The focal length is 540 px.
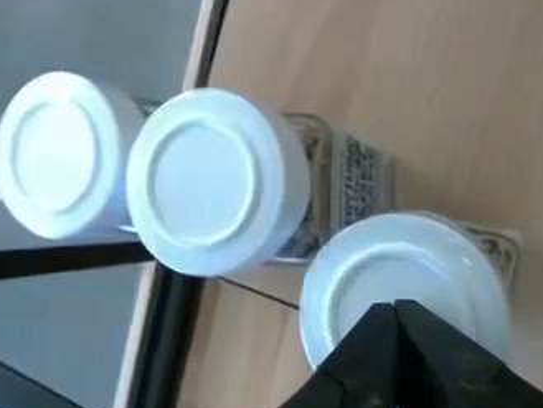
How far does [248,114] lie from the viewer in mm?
124

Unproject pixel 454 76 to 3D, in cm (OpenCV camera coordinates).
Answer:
(7.2, -5.0, 20.4)

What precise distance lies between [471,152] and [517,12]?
2.17 inches

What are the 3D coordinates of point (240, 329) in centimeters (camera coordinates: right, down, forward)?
(-1.6, 6.9, 29.5)

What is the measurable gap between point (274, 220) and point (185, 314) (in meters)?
0.196

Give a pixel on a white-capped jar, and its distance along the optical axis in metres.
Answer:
(360, 275), 0.111 metres

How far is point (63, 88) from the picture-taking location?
0.481 ft

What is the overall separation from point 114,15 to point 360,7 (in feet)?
4.418

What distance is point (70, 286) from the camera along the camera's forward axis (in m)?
1.384

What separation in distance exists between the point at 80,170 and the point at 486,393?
4.45 inches

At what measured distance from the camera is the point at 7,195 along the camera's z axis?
0.508 feet

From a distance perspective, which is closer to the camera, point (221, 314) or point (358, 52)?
point (358, 52)

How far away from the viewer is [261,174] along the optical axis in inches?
4.77

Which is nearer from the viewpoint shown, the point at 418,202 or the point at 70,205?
the point at 70,205

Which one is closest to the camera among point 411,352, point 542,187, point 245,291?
point 411,352

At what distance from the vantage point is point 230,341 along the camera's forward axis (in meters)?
0.298

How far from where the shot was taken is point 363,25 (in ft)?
0.729

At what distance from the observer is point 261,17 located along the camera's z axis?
244mm
